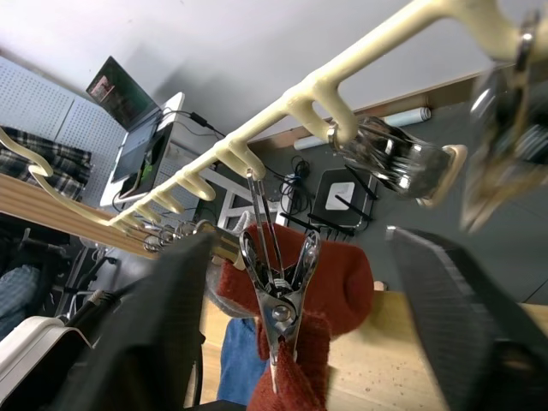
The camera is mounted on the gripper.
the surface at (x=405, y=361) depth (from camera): 29.5 cm.
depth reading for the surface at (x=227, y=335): 47.3 cm.
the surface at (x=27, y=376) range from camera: 13.8 cm.
